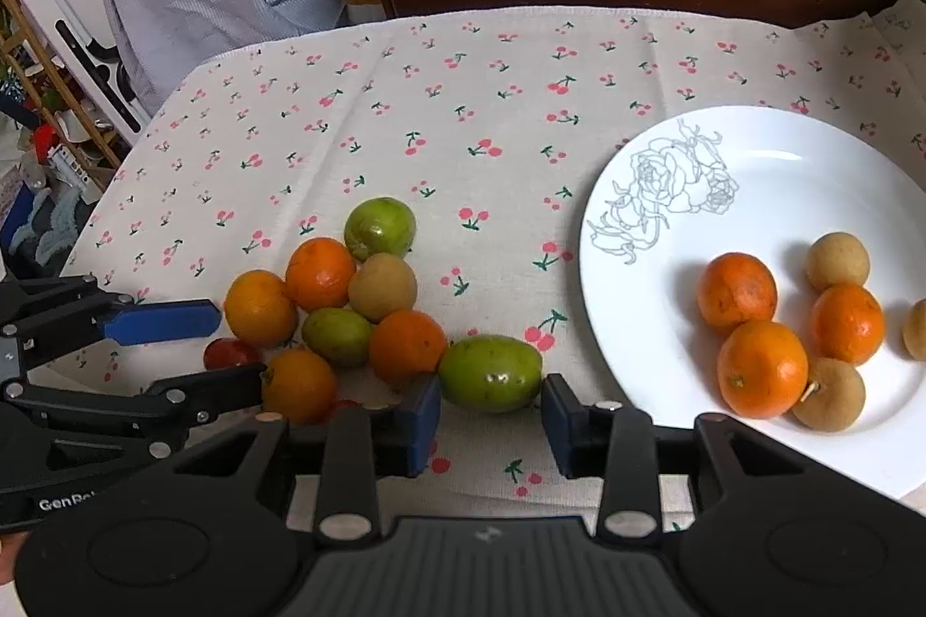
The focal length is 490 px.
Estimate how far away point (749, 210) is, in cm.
20.3
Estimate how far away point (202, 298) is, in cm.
22.6
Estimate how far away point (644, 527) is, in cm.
5.6
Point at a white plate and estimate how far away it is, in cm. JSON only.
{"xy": [787, 159], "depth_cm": 21.4}
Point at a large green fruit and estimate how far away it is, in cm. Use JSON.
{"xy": [491, 374], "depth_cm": 14.1}
